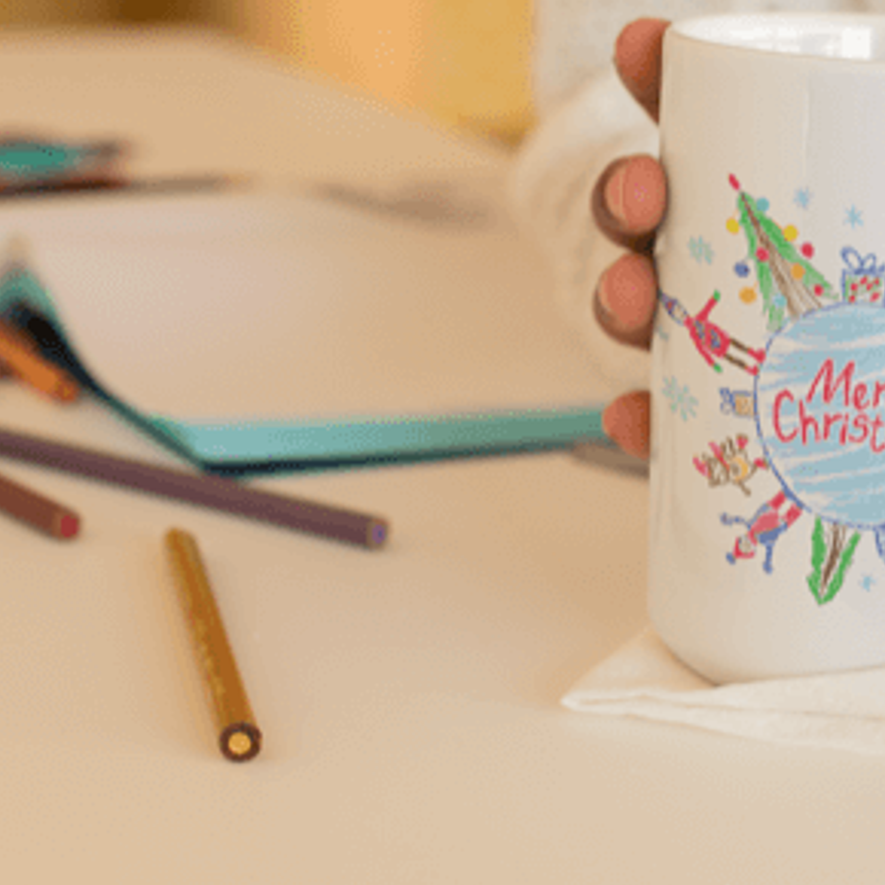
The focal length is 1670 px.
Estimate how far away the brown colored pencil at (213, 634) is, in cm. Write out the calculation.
Edges: (181, 529), (246, 762)
Physical span parallel to the image plane ≈ 4.9 cm
Span in pixels = √((246 - 181)² + (762 - 529)²) = 242 px
Distance = focal length · physical span / span in pixels = 1670 · 4.9 / 242 = 33.8 cm
